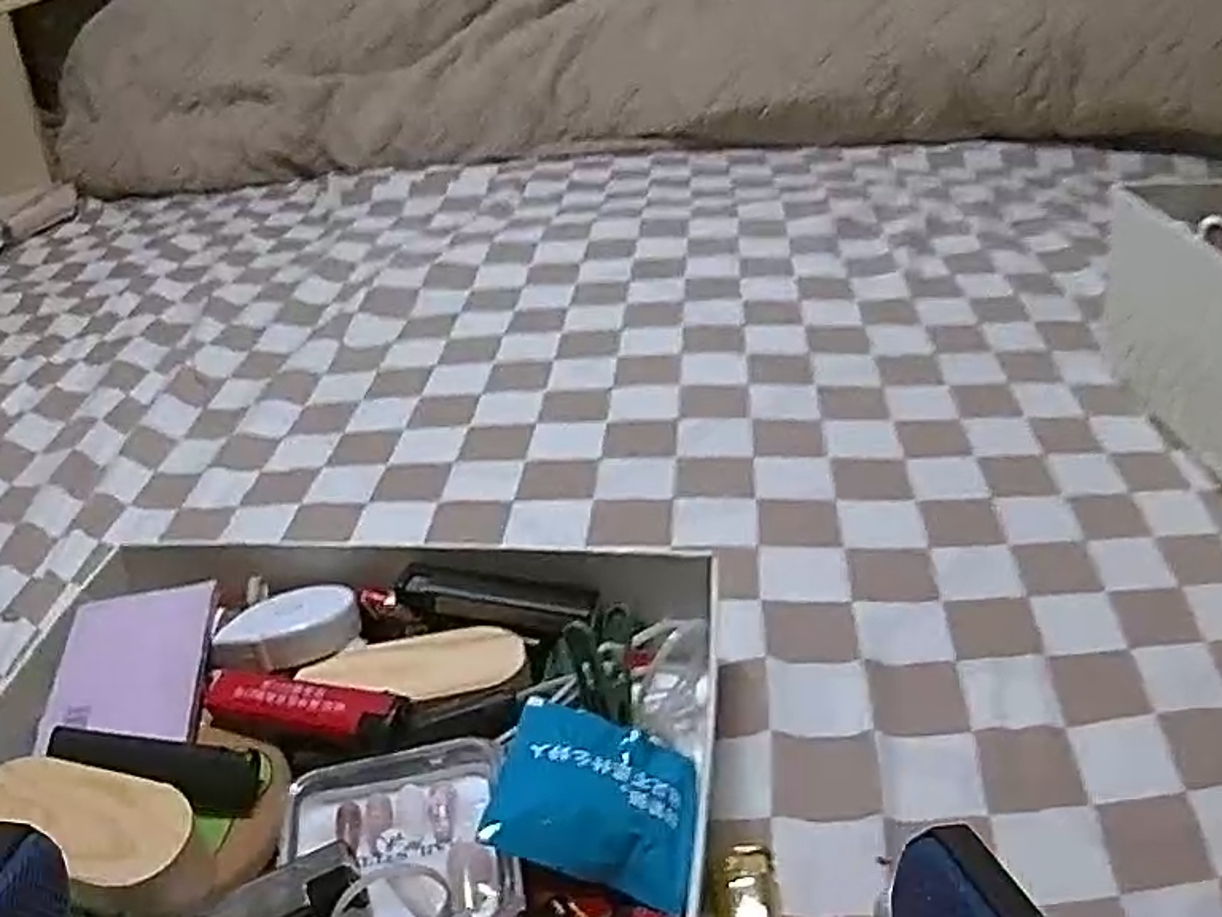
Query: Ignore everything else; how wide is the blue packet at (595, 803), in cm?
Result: Around 6.2 cm.
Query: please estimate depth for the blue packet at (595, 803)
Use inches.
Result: Around 11.0 in.
